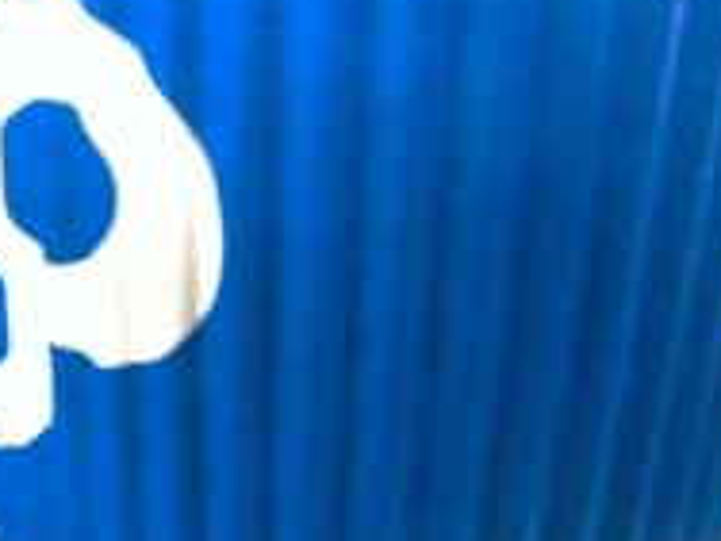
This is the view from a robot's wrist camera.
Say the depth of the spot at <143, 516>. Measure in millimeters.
About 58 mm.
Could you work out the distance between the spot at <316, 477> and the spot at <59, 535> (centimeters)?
About 2.0 cm.
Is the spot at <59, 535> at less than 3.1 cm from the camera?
No.
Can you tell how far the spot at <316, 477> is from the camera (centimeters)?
About 5.7 cm.
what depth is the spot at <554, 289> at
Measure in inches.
About 2.2 in.
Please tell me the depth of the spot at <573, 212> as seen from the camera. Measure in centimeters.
About 5.3 cm.
